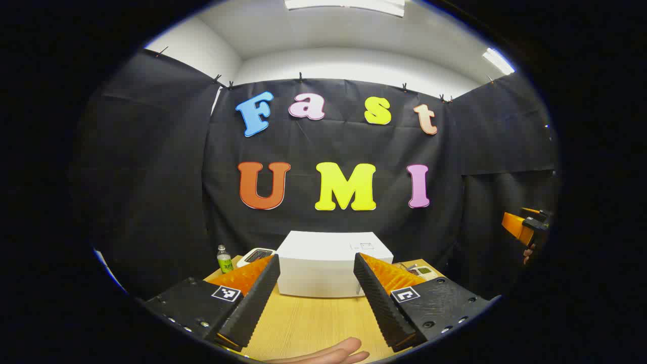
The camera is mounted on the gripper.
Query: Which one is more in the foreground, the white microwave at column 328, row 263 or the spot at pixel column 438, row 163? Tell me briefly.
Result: It's the white microwave at column 328, row 263.
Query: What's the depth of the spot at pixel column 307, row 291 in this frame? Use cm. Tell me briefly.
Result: About 46.1 cm.
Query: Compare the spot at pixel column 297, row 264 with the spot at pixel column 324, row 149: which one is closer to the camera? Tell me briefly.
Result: The spot at pixel column 297, row 264 is closer to the camera.
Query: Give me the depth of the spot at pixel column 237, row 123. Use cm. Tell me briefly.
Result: Roughly 85.6 cm from the viewpoint.
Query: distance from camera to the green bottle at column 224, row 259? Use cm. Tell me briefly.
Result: Around 50.0 cm.
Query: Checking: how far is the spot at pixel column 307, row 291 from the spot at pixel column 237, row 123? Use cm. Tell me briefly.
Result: Just about 107.1 cm.
